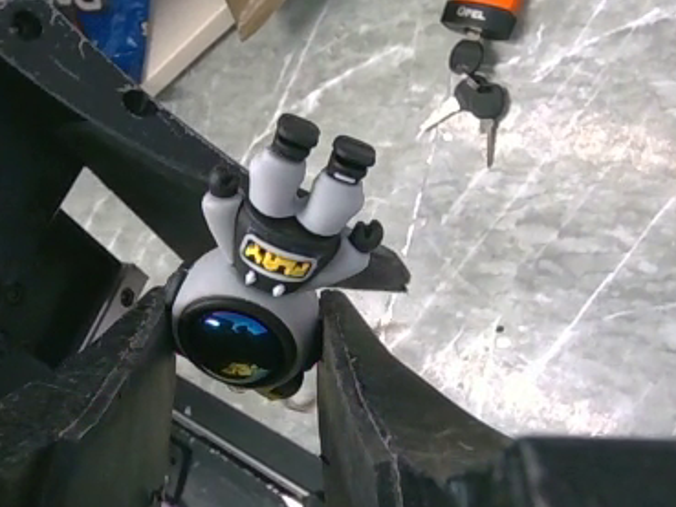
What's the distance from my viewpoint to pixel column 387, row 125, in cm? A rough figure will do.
53 cm
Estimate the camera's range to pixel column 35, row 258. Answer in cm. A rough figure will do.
20 cm
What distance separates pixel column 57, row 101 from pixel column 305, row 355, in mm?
96 mm
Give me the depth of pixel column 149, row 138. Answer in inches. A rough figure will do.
7 in
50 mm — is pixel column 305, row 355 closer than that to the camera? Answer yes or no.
No
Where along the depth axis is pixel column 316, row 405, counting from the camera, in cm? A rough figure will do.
9 cm
